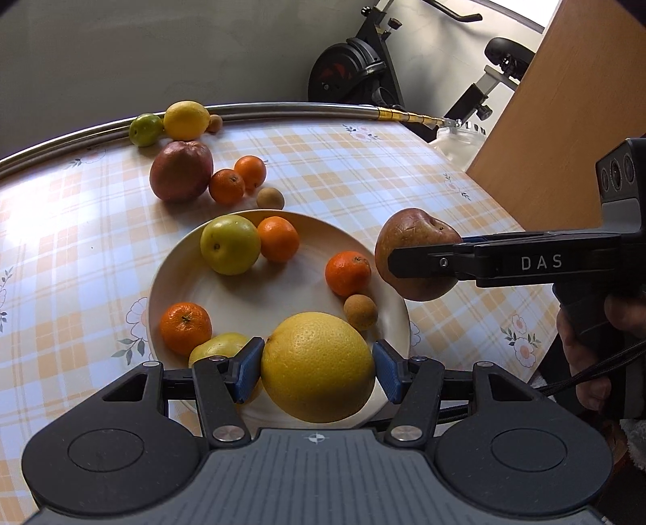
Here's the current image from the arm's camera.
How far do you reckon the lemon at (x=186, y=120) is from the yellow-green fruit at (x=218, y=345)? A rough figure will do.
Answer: 12in.
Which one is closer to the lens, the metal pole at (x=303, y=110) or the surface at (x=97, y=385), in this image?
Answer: The surface at (x=97, y=385).
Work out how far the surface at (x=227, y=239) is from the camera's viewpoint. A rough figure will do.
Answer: 9in.
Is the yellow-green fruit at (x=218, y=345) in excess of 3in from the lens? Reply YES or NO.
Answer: YES.
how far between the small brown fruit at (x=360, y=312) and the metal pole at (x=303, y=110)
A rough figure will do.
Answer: 16in.
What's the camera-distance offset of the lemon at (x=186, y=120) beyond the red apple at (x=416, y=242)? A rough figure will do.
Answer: 6in.
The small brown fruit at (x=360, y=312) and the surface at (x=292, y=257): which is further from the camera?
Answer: The surface at (x=292, y=257).
